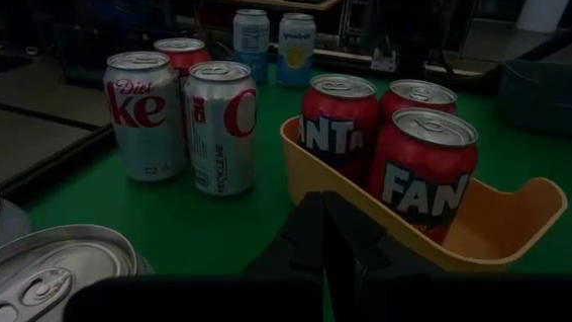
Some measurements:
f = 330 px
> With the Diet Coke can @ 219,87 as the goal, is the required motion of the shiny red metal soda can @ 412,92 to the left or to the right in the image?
left
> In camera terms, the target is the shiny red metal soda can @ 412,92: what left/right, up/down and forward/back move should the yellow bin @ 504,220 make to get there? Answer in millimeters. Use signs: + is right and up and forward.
(-81, +107, -5)
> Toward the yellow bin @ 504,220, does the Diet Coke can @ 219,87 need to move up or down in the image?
down
